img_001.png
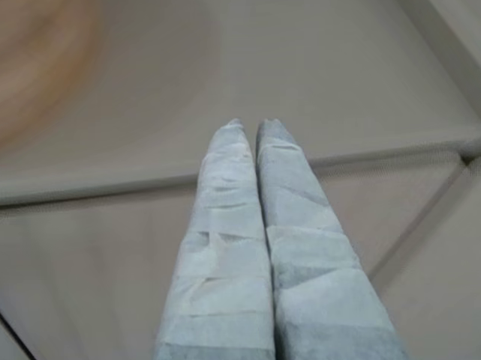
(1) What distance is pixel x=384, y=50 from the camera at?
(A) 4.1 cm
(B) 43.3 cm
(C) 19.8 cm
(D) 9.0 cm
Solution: (B)
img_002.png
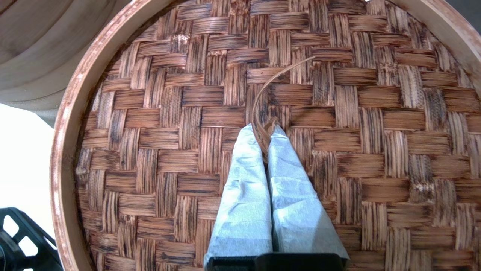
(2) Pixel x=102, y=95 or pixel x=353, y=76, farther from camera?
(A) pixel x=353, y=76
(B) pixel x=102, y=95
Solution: (B)
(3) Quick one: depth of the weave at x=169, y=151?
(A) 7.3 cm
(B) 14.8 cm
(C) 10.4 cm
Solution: (B)
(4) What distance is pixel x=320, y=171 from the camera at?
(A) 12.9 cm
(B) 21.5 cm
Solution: (A)
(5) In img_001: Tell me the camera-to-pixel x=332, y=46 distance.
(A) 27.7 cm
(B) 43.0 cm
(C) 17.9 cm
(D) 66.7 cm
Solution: (B)
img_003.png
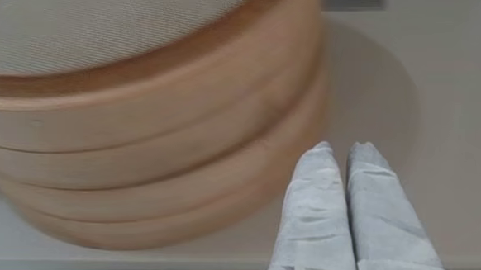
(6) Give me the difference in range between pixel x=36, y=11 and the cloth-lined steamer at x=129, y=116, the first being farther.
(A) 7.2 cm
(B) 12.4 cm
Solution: (B)
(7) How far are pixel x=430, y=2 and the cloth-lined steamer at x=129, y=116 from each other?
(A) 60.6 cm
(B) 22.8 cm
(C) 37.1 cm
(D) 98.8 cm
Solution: (C)
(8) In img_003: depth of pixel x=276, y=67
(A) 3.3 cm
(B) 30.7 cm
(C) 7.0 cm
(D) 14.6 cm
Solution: (B)
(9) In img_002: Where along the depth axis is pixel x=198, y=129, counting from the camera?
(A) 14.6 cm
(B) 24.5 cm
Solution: (A)
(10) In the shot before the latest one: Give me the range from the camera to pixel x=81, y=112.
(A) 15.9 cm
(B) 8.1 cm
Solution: (A)
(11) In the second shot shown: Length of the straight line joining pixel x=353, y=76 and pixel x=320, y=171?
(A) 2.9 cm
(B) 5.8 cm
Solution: (B)
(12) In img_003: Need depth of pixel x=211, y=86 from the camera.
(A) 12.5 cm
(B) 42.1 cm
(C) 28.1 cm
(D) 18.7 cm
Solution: (C)
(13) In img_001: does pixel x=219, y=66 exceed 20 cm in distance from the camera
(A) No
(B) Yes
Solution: (B)
